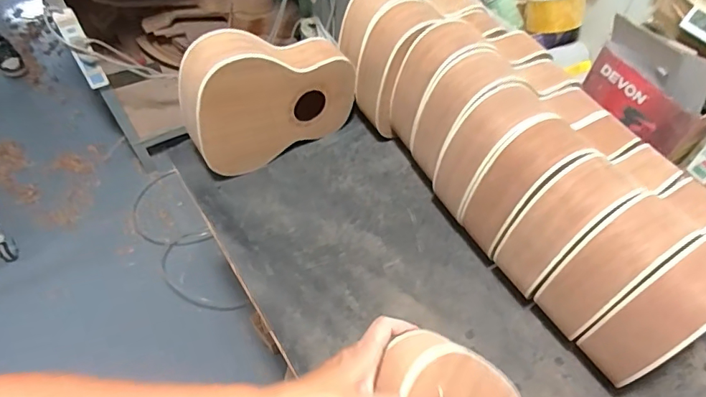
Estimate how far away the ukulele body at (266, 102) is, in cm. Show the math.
Edges: (178, 100), (354, 100)
Actual size: about 27.6 cm
Size in the image = 354 - 178 = 176 px
Focal length: about 470 px
Distance = focal length * actual size / size in the image = 470 * 27.6 / 176 = 73.7 cm
